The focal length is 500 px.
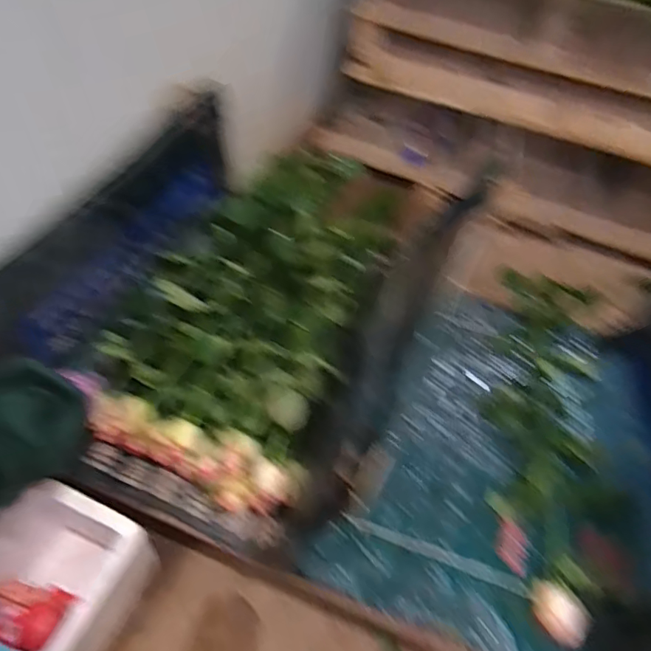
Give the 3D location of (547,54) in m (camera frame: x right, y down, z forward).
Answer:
(0.559, -0.682, 1.249)

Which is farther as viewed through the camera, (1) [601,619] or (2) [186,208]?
(2) [186,208]

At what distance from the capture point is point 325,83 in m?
1.387

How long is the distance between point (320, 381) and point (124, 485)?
12.66 inches

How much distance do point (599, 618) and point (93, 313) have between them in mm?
790

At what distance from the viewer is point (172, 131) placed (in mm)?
761

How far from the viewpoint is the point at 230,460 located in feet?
2.165

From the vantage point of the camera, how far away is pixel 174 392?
28.77 inches

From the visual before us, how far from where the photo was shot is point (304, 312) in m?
0.827

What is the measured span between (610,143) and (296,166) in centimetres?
81.1

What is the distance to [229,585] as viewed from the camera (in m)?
0.719

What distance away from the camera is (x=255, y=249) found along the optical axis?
0.875m

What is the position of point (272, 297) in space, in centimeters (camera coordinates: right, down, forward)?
(-8.9, -4.8, 83.9)

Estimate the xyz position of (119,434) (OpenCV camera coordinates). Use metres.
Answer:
(-0.299, 0.158, 0.719)

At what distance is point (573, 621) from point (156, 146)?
0.845 meters

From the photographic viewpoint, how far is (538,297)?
38.24 inches

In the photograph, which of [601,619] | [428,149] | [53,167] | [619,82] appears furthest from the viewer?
[428,149]

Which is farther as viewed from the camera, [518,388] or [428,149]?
[428,149]

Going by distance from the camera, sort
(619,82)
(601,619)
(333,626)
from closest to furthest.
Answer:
(601,619), (333,626), (619,82)

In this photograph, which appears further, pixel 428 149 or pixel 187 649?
pixel 428 149

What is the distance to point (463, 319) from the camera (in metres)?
0.975

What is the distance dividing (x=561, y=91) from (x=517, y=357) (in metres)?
0.808

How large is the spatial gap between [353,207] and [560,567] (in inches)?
31.16
